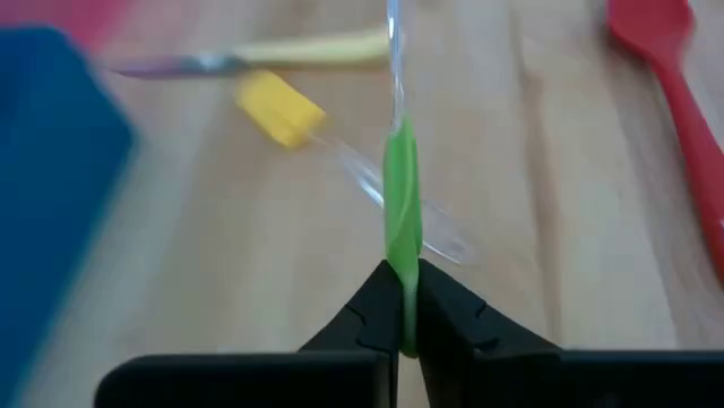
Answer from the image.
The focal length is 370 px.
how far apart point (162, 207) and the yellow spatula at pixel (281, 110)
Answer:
Around 3.5 in.
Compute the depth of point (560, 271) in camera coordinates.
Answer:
Around 6.2 in.
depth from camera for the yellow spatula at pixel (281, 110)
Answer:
Around 8.8 in.
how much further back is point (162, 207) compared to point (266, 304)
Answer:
Around 1.4 in.
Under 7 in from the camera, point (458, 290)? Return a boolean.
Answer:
True
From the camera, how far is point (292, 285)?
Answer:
Around 6.8 in.
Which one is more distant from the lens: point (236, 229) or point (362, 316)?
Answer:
Point (236, 229).
